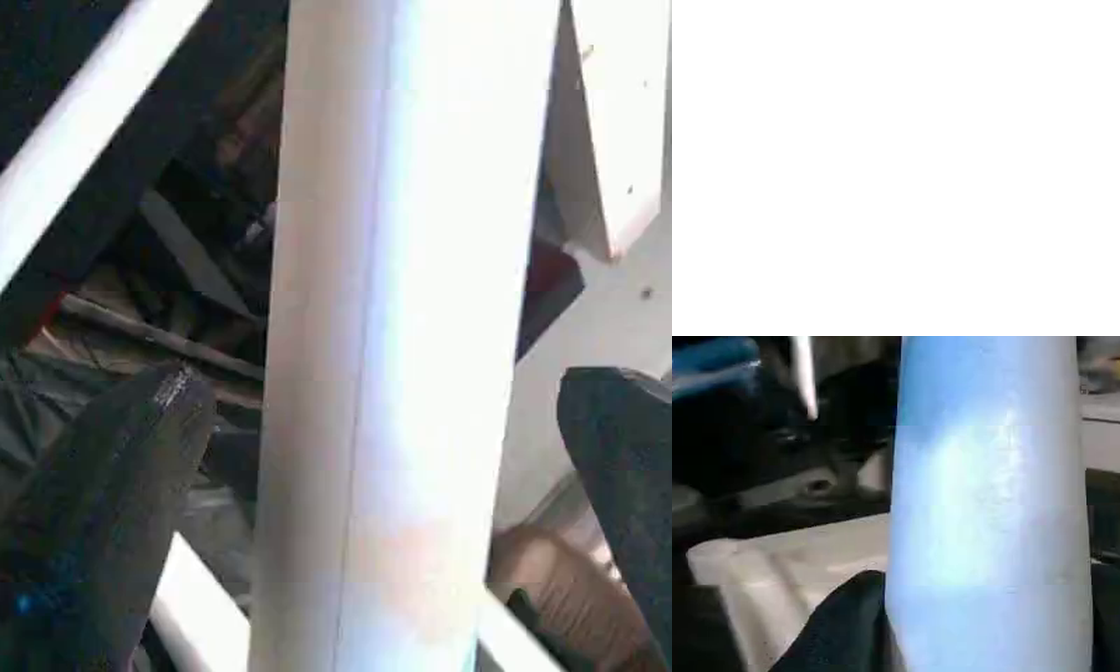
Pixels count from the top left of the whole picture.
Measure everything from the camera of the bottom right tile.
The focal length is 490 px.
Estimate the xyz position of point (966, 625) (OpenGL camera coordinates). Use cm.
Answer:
(1.1, -2.0, -7.9)

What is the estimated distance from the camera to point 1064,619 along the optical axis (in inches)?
3.15

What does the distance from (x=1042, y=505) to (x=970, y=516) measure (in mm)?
13

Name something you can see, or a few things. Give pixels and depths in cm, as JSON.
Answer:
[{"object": "white leg", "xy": [985, 531], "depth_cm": 8.4}]

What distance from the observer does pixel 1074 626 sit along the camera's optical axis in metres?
0.080

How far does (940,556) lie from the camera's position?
3.39 inches

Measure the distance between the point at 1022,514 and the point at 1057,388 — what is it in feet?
0.096

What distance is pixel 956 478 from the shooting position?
0.296ft

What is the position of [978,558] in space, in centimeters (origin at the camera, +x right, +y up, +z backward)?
(1.4, -0.9, -8.3)

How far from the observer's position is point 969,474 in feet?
0.293

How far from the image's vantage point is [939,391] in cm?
10.0

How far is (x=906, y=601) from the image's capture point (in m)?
0.088

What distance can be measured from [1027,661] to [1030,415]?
0.045m

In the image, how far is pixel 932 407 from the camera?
100 millimetres

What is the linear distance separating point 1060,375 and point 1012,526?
0.119 ft
